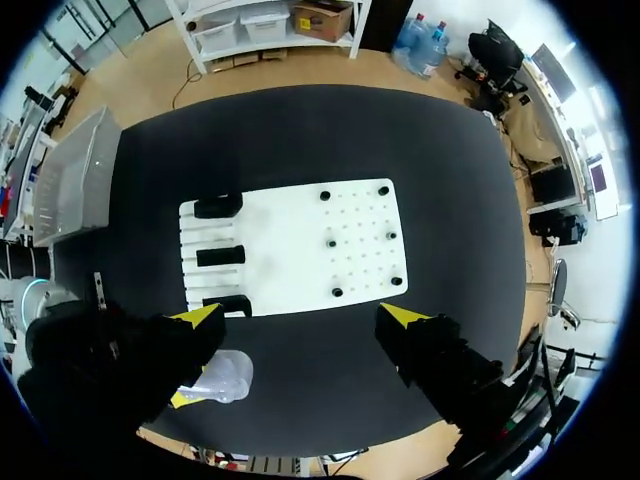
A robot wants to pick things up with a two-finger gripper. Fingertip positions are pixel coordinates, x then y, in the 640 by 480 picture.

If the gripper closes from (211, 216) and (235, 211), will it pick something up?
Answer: No

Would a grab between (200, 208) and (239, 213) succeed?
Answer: No

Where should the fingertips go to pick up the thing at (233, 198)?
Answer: [[222, 192], [222, 228]]

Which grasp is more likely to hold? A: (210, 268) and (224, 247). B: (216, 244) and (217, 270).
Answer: B

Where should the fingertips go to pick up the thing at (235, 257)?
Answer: [[223, 239], [226, 273]]

